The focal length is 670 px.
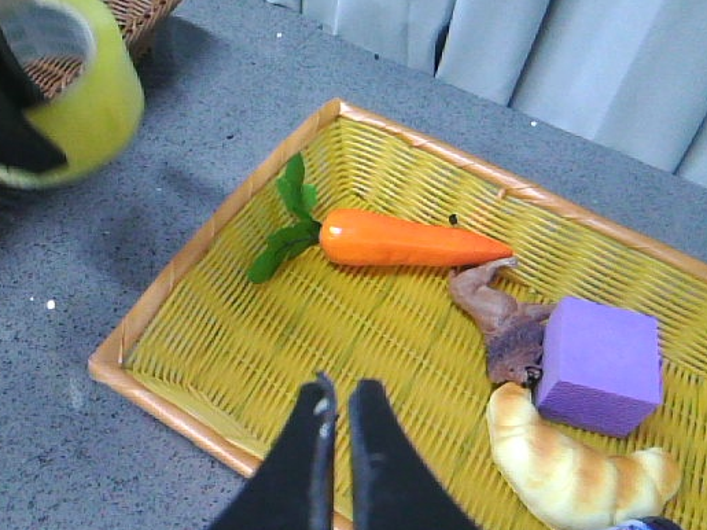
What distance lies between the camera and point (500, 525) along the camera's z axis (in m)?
0.40

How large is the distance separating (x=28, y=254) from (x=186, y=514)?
221 mm

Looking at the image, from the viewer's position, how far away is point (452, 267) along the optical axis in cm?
49.5

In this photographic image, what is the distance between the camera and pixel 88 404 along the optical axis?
418 millimetres

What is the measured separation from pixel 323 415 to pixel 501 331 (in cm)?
36.9

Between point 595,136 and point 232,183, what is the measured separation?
13.38 inches

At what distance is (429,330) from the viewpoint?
1.565 feet

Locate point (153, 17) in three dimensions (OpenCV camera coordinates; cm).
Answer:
(-16.7, -20.6, 55.3)

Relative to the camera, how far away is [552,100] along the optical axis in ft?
2.10

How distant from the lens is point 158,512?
38.7 cm

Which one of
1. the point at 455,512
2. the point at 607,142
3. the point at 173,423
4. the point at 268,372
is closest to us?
the point at 455,512

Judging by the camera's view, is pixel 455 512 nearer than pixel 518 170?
Yes

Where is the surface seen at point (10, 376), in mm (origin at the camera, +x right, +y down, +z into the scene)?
(-215, 70, 421)

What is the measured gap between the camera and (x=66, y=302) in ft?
1.50

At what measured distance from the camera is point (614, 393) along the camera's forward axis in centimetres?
39.9

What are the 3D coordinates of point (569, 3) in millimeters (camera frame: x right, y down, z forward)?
(185, -225, 580)

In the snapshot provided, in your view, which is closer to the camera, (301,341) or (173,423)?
(173,423)

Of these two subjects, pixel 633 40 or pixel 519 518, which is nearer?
pixel 519 518

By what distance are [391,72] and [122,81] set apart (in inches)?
14.00

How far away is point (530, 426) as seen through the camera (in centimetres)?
40.6

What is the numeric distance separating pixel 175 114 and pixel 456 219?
0.872 ft

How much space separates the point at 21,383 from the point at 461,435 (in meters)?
0.28

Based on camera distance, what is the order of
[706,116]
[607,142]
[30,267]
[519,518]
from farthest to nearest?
[607,142] > [706,116] > [30,267] > [519,518]
